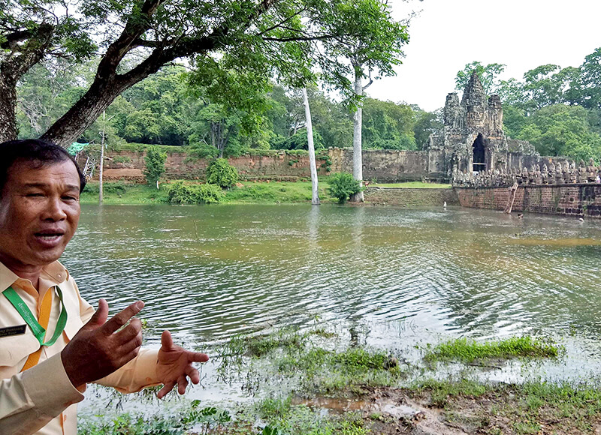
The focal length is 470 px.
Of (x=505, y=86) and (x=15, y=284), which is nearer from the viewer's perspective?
(x=15, y=284)

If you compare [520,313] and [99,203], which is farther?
[99,203]

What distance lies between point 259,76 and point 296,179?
34139 mm

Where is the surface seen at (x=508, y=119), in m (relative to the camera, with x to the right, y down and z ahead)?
(22.97, -10.84, 52.50)

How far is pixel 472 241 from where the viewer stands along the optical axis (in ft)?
43.9

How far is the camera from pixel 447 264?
9.86 m

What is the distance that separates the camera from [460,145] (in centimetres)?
4016

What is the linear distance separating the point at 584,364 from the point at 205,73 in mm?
5701

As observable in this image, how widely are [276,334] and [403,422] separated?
7.39 ft

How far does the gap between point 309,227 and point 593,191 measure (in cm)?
1365

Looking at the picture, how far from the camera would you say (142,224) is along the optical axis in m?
16.7

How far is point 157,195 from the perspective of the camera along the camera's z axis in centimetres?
3422

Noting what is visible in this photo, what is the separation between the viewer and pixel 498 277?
842 centimetres

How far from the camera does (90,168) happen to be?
35.7m

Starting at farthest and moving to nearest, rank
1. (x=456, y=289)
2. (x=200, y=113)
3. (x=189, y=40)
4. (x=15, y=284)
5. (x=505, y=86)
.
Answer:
(x=505, y=86)
(x=200, y=113)
(x=456, y=289)
(x=189, y=40)
(x=15, y=284)

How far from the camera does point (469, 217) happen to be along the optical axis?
2236 cm

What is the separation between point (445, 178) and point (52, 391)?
43.1 m

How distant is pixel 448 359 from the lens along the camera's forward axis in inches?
174

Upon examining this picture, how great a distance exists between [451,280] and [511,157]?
1433 inches

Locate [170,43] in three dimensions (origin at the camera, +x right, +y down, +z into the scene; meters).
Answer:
(-1.53, -2.06, 5.61)

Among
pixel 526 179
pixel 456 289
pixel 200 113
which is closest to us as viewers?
pixel 456 289

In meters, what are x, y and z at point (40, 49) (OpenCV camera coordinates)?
(-2.95, -1.90, 5.38)

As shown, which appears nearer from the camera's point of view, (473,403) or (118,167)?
(473,403)
